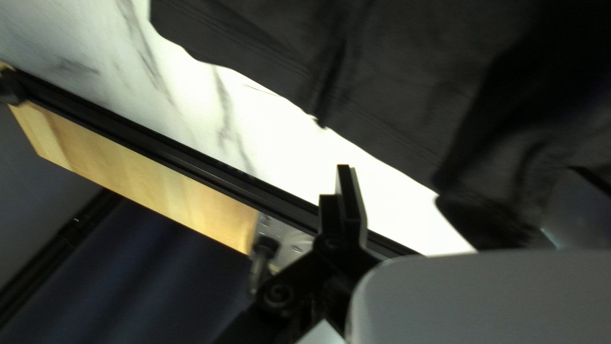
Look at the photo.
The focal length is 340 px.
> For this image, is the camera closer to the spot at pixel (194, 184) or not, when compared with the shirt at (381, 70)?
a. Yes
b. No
b
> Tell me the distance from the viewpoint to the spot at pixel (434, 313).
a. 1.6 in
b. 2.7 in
b
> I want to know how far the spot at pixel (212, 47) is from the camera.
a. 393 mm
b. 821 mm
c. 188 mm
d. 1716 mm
c
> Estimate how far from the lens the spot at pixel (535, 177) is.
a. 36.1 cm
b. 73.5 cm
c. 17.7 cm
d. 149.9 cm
c
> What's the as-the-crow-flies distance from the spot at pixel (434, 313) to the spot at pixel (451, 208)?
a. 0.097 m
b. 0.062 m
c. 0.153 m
c
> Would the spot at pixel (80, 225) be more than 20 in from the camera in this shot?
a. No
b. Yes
b
